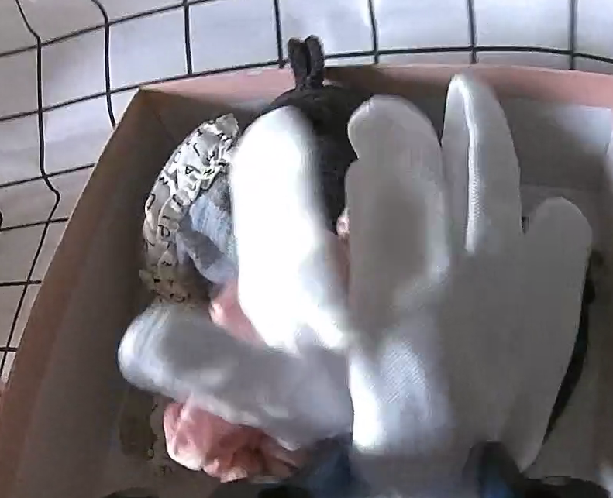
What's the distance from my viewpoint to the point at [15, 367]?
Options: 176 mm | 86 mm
176 mm
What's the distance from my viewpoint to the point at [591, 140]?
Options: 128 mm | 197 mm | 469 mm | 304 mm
197 mm
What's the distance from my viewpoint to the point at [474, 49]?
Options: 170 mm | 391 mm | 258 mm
258 mm
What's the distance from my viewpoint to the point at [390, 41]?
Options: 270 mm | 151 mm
270 mm
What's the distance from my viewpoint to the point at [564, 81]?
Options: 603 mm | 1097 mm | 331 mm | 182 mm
182 mm
